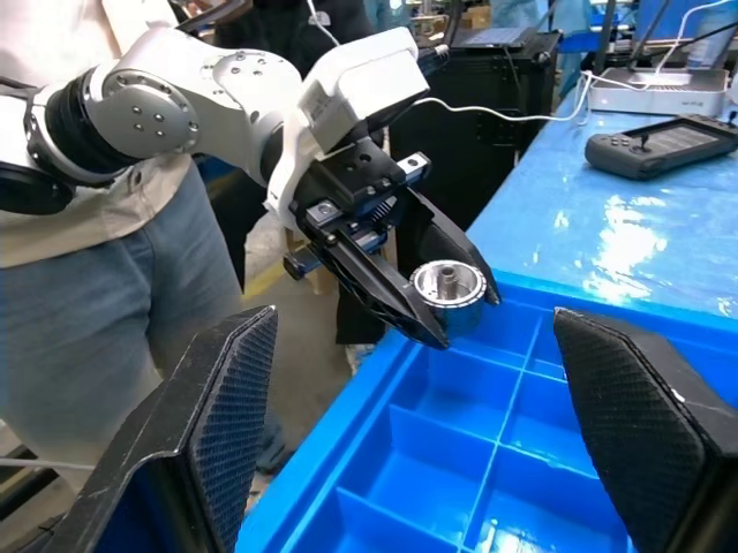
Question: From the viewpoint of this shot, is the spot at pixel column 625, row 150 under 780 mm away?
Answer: Yes

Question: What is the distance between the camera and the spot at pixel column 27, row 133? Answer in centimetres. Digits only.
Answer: 27.0

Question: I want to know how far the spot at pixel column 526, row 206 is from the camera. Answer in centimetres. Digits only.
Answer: 50.0

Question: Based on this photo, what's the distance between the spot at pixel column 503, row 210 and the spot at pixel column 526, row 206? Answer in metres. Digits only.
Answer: 0.028

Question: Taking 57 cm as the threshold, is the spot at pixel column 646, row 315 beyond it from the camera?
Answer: No

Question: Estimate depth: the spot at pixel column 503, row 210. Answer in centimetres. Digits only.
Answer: 49.5

